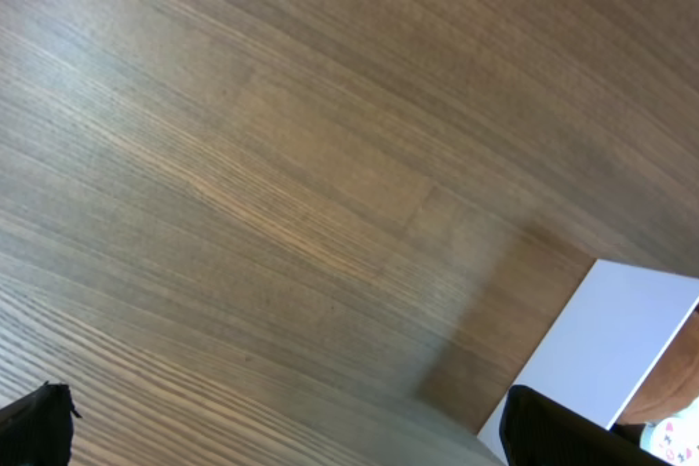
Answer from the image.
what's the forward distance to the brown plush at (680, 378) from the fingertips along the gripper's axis 6.7 inches.
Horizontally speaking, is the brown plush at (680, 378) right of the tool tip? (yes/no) Yes.
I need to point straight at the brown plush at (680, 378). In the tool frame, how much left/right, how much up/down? 10.8 inches to the right, then 5.7 inches down.
